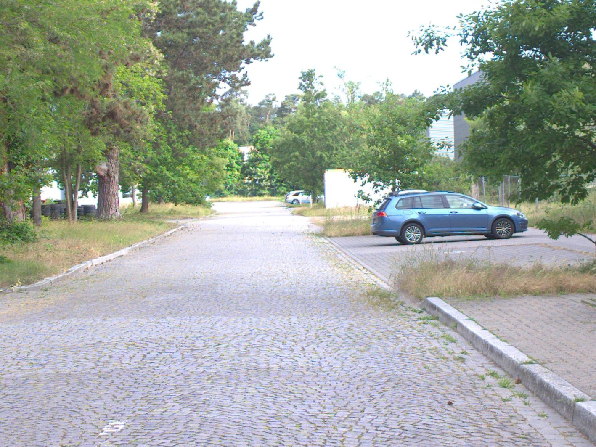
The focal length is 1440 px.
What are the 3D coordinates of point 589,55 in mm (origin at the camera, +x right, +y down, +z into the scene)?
(4144, -2375, 20527)

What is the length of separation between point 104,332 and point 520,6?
23.5 ft

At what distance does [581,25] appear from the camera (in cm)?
1993

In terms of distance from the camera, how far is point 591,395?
10213mm

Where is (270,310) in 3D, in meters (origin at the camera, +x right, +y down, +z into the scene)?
(-0.36, 1.12, 18.65)

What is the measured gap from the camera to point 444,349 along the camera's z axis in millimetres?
14383

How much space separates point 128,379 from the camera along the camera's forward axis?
11845 mm

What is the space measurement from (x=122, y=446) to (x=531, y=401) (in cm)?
367

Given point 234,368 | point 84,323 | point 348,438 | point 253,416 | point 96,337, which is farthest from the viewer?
point 84,323

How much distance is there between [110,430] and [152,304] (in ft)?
34.9

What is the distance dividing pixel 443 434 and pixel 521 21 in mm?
10758

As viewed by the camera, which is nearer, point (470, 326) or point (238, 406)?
point (238, 406)

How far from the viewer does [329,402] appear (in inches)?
422

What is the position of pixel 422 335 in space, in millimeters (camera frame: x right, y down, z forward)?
(1339, 1193, 15505)

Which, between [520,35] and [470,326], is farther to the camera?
[520,35]

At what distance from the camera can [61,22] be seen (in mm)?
22103

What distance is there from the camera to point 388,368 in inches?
505

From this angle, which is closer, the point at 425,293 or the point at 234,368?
the point at 234,368

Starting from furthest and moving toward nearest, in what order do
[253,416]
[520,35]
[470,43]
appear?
[470,43]
[520,35]
[253,416]

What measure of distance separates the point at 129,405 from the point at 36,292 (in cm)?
1413

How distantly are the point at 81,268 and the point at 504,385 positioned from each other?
18781mm

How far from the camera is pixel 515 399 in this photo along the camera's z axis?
36.7ft

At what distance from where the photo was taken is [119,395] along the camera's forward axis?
11.0m
